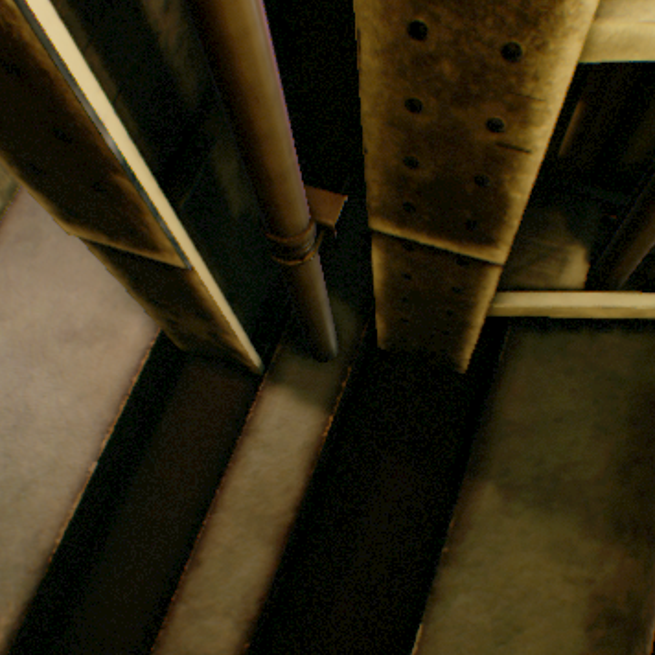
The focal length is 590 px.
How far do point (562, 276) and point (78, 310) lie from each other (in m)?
3.27

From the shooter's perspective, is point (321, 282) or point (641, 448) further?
point (641, 448)

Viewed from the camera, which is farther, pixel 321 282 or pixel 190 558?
pixel 190 558

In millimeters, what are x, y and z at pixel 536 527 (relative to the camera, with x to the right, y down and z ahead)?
(1271, 1219, 3374)

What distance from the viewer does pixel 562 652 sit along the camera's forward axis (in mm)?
3077

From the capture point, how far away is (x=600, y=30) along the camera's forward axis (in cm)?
179

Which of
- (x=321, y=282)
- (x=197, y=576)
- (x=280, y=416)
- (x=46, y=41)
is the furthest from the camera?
(x=280, y=416)

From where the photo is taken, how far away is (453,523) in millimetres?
3437

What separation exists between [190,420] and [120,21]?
267 cm

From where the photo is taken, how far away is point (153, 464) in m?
4.16

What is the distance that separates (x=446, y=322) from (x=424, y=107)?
1685mm

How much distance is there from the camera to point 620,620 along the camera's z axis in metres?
3.12

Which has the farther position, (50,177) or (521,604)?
(521,604)

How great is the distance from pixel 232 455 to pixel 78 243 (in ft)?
6.65

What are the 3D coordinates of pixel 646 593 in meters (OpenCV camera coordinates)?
(1.90, 1.58, 3.21)

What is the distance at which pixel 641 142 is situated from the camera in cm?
358

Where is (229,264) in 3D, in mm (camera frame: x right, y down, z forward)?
(-581, -356, 3669)

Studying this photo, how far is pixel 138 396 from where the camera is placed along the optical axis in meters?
4.12

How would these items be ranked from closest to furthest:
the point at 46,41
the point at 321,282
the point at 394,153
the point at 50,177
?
the point at 46,41
the point at 394,153
the point at 50,177
the point at 321,282

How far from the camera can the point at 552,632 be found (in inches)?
123

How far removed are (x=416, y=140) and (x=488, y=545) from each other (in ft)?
7.77

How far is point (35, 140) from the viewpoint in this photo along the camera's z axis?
231 cm

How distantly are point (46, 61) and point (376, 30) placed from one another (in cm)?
96
